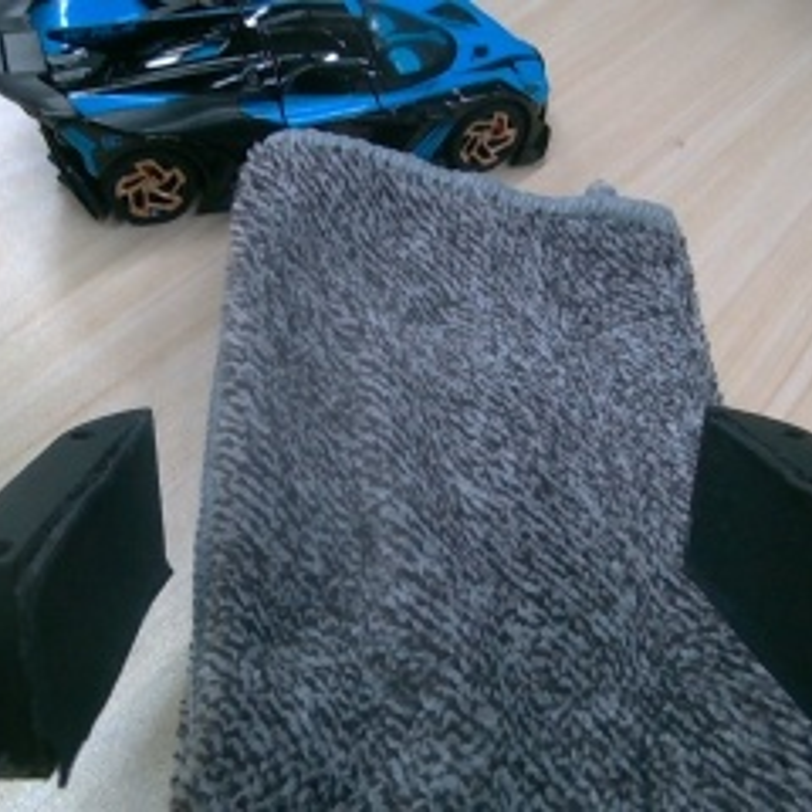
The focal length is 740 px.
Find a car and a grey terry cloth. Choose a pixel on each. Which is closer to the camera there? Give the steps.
Car: pixel (153, 82), depth ≈ 17.5 cm
Grey terry cloth: pixel (468, 651), depth ≈ 10.6 cm
Compare the depths: 10.6 < 17.5
Answer: grey terry cloth
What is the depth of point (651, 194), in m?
0.211
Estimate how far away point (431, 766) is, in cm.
9.9
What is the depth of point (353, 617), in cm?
11.1
